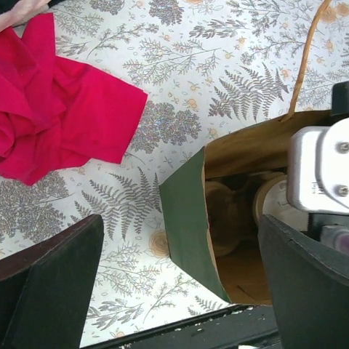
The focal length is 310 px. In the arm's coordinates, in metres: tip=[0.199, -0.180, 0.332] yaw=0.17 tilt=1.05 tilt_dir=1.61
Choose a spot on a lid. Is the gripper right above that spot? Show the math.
Lid: at (273, 204)
Where the gripper would land: (136, 226)
Error right in the image ~ 0.161 m
Error up in the image ~ 0.026 m
Image right, in the arm's axes = (cos(yaw), sin(yaw)) = (cos(0.17), sin(0.17)) = (0.986, 0.169)
Image up, in the arm's axes = (-sin(yaw), cos(yaw)) = (-0.169, 0.986)
Move = error right * image right + error up * image up = 0.161 * (0.986, 0.169) + 0.026 * (-0.169, 0.986) = (0.154, 0.053) m
Goal = tip + move = (0.199, -0.180) + (0.154, 0.053) = (0.353, -0.127) m
Distance to move = sqrt(0.154**2 + 0.053**2) = 0.163 m
Lined up (within 0.02 m)? 0.163 >= 0.02, so no
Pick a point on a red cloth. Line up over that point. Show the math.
Red cloth: at (15, 123)
Where the gripper would land: (136, 226)
Error right in the image ~ -0.154 m
Error up in the image ~ 0.121 m
Image right, in the arm's axes = (cos(yaw), sin(yaw)) = (cos(0.17), sin(0.17)) = (0.986, 0.169)
Image up, in the arm's axes = (-sin(yaw), cos(yaw)) = (-0.169, 0.986)
Move = error right * image right + error up * image up = -0.154 * (0.986, 0.169) + 0.121 * (-0.169, 0.986) = (-0.172, 0.093) m
Goal = tip + move = (0.199, -0.180) + (-0.172, 0.093) = (0.027, -0.087) m
Distance to move = sqrt((-0.172)**2 + 0.093**2) = 0.196 m
Lined up before the move (within 0.02 m)? 0.196 >= 0.02, so no
